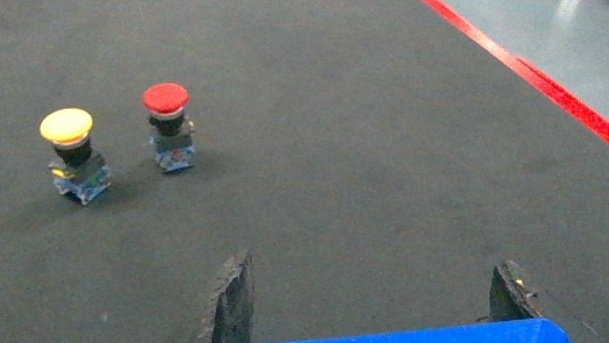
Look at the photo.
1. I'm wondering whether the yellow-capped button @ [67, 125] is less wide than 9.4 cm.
yes
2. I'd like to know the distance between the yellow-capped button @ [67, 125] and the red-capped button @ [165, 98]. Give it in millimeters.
82 mm
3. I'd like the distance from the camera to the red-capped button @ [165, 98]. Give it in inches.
18.8 in
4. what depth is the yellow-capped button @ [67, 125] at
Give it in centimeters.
44.2 cm
